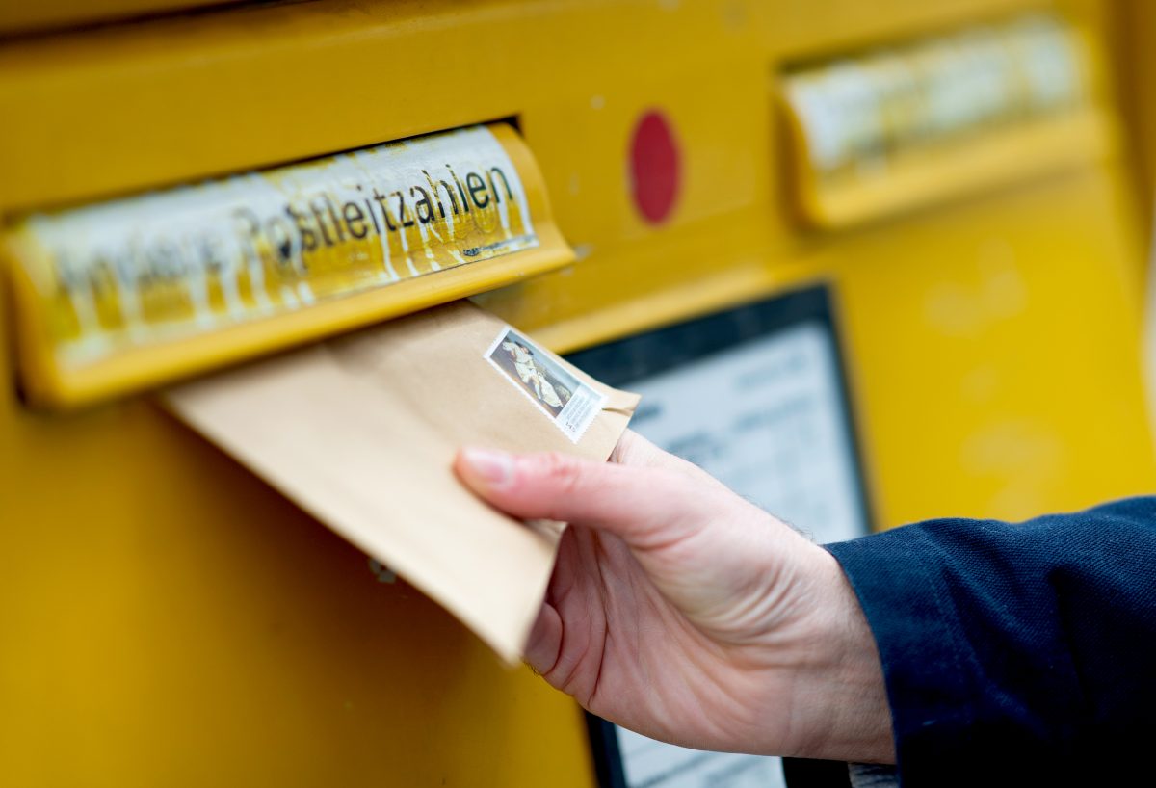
> Estimate the camera's range to the brown envelope seen at (408, 440).
Approximately 51.8 centimetres.
> Estimate the camera's range to the red circular marker seen at (654, 167).
Approximately 65.9 centimetres.
> Estimate the camera's range to point (28, 65).
Approximately 48.4 centimetres.
> Estimate the camera's range to point (850, 245).
Approximately 74.4 centimetres.
> Estimate the camera's range to the postage stamp seen at (545, 382).
Approximately 56.8 centimetres.
> Estimate the camera's range to point (471, 209).
Approximately 57.0 centimetres.
